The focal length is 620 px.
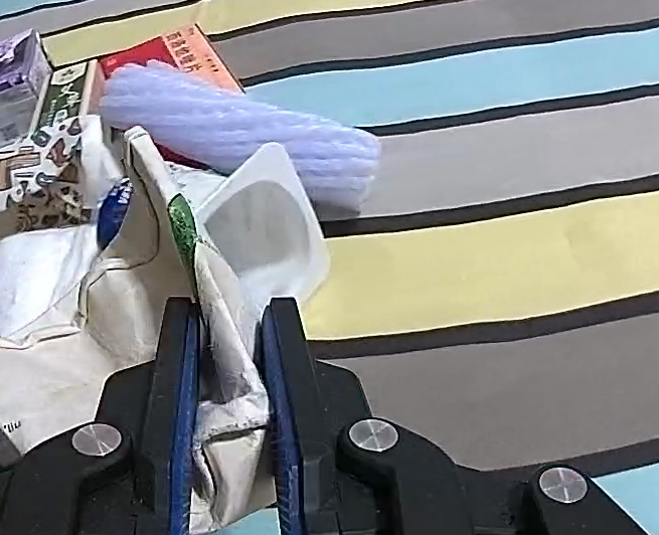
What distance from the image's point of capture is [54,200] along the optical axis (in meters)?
0.230

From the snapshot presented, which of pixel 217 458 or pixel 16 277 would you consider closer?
pixel 217 458

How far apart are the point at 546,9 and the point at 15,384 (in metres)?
0.300

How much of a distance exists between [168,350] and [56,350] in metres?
0.053

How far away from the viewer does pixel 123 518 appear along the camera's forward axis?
71 mm

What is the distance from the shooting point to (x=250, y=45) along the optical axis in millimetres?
320

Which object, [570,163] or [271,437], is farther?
[570,163]

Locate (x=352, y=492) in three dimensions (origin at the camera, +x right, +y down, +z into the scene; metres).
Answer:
(0.004, 0.030, 0.079)

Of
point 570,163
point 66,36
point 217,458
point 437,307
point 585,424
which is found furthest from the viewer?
point 66,36

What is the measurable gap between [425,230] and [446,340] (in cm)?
4.6

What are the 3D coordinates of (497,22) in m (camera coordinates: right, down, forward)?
(0.091, -0.122, 0.296)

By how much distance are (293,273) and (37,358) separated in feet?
0.307

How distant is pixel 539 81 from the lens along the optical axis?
264 millimetres

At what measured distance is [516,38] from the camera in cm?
28.5

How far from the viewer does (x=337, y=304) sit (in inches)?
8.40

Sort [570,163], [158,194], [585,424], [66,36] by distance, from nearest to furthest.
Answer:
1. [158,194]
2. [585,424]
3. [570,163]
4. [66,36]

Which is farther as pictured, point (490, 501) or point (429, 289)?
point (429, 289)

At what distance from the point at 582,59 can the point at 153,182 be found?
8.89 inches

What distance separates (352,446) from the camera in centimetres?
8.3

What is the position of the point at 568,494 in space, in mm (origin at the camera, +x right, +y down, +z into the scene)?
(32, 31, 74)

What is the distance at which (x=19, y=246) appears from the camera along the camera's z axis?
22.5 cm

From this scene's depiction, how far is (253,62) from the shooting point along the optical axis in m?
0.309
